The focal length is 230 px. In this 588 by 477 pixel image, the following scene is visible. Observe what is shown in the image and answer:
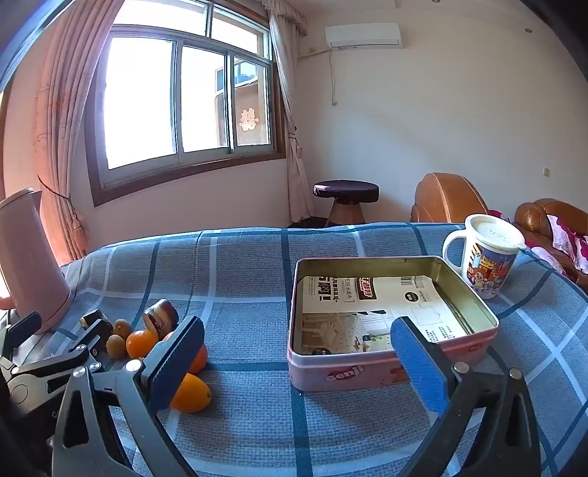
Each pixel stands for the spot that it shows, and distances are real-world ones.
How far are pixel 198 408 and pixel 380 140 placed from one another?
2478 mm

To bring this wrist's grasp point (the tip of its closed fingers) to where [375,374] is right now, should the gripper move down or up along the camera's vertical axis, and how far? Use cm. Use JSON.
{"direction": "down", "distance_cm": 5.9}

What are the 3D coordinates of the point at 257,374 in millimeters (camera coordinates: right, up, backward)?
(-35, -111, -183)

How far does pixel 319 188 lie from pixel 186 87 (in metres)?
1.378

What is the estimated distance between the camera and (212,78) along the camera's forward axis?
1.264m

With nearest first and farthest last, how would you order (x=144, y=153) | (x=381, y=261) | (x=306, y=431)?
1. (x=306, y=431)
2. (x=381, y=261)
3. (x=144, y=153)

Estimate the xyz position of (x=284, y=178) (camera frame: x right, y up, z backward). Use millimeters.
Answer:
(-122, 771, -2267)

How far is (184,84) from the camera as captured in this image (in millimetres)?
1081

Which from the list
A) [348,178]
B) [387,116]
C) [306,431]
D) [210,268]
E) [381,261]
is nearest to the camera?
[306,431]

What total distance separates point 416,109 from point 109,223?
8.740 feet

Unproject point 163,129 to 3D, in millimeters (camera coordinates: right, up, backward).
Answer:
(-829, 769, -1073)

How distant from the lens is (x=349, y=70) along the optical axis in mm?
1775

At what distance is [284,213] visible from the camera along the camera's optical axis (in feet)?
7.770

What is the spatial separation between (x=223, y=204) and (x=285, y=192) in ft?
2.939

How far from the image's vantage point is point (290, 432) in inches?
5.09

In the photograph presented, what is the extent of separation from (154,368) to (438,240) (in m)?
0.386

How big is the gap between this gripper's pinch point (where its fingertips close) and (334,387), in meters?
0.085

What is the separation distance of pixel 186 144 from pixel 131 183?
0.537m

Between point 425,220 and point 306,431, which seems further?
point 425,220

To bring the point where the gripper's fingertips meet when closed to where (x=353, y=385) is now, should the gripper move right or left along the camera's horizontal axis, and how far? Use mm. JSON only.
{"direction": "right", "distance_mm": 46}

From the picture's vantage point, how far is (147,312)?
0.676 ft

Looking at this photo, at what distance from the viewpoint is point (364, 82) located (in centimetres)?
178.6

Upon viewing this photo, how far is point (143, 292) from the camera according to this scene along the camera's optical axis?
0.907 feet

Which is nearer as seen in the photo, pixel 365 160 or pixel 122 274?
pixel 122 274

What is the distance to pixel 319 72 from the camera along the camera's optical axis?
1893mm

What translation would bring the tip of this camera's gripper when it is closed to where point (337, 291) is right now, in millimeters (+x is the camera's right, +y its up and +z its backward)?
(51, -13, -154)

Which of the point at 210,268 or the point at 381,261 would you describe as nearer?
the point at 381,261
